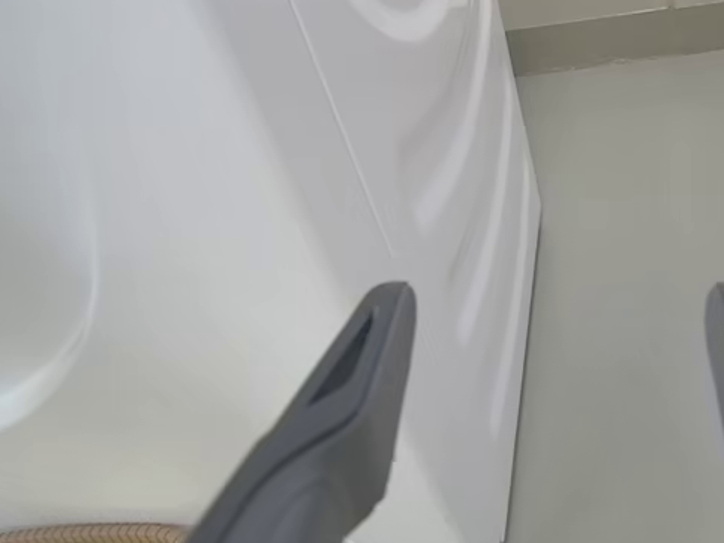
Depth of the surface at 388,357 from the viewer? Roughly is fine. Use a full sentence. Looking through the camera, the surface at 388,357 is about 9 centimetres away.
Depth reading at the surface at 30,0? Roughly is fine. Use a full sentence. The range from the camera to the surface at 30,0 is 23 centimetres.
How far is the surface at 141,0 from where the picture was taken? Roughly is fine. Use a full sentence. In this image, the depth of the surface at 141,0 is roughly 22 centimetres.
What is the distance between the surface at 141,0 and the surface at 102,209, measured point to point? Roughly is fine. Use a full sentence. The direct distance between the surface at 141,0 and the surface at 102,209 works out to 9 centimetres.
Roughly how much farther back than the surface at 102,209 is the surface at 634,17? Roughly is fine. Use a full sentence. The distance from the camera to the surface at 634,17 exceeds that to the surface at 102,209 by 54 centimetres.
distance from camera to the surface at 429,159? Roughly is fine. Use a full sentence. The distance between the camera and the surface at 429,159 comes out to 39 centimetres.
How much distance separates the camera from the surface at 508,165? Roughly is fine. Use a full sentence. The distance between the lens and the surface at 508,165 is 57 centimetres.
